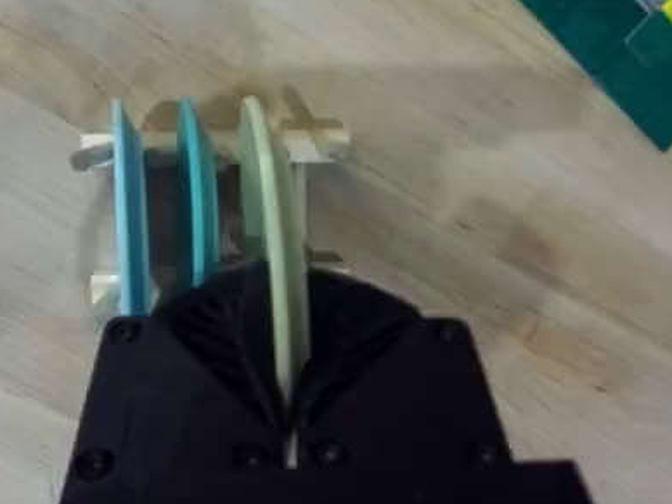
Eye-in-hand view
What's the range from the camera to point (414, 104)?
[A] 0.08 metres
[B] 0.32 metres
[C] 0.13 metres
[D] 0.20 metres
B

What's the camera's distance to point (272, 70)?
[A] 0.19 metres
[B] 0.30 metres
B

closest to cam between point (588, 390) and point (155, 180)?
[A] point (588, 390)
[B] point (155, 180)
B

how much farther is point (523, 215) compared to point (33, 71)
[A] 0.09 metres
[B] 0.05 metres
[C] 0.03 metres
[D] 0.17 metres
B

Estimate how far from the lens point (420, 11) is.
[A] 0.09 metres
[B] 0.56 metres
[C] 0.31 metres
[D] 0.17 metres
C

